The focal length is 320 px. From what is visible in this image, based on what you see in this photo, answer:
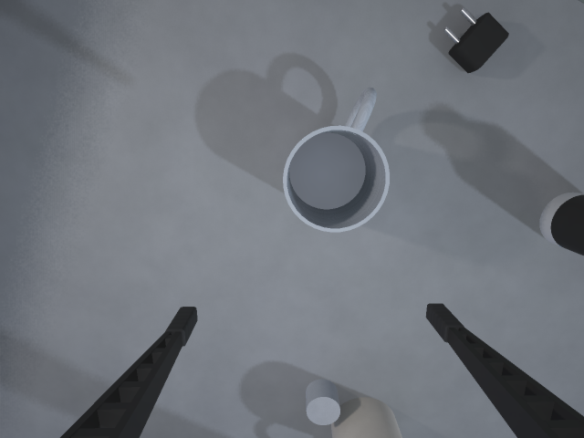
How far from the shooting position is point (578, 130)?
305 mm

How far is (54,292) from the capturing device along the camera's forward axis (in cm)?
35.4

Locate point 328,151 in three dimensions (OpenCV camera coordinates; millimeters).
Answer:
(35, -65, 309)

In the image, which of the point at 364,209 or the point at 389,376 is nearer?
the point at 364,209

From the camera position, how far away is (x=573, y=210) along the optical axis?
291 mm

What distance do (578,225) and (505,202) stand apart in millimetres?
59

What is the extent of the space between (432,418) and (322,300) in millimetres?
202

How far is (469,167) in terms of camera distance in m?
0.314

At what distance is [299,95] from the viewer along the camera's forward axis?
30.2cm

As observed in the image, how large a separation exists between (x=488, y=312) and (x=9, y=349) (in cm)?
54.3

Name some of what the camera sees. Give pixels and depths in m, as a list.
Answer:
- plug [476,41]: 0.270 m
- cap [322,402]: 0.348 m
- mug [338,173]: 0.314 m

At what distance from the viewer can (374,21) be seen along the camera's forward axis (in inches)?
11.27

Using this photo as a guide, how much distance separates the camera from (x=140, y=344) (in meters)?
0.367

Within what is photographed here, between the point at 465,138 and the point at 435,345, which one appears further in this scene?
the point at 435,345

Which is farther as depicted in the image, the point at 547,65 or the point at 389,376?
the point at 389,376

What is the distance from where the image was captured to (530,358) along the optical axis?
0.362 metres

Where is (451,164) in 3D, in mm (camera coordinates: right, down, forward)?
(156, -53, 314)

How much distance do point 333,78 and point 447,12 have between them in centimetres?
11.2
